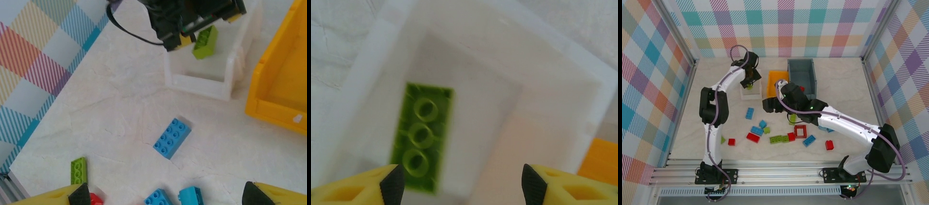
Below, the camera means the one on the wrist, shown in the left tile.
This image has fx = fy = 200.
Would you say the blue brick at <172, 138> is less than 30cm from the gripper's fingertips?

Yes.

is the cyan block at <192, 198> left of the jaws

No.

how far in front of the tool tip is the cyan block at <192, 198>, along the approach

~0.130m.

